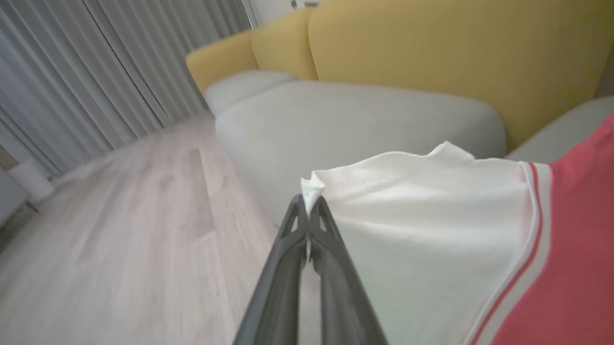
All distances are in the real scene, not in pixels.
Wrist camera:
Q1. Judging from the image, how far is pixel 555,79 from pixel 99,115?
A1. 12.2 ft

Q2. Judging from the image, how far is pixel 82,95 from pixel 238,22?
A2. 6.5 ft

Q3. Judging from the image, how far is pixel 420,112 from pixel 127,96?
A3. 10.8 ft

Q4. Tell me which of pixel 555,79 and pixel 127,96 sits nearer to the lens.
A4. Pixel 555,79

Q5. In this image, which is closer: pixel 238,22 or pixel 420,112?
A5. Pixel 420,112

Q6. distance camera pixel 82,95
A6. 8.2 ft

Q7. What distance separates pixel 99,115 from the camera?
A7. 8.7 ft

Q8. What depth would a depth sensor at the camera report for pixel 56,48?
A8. 7.3 ft

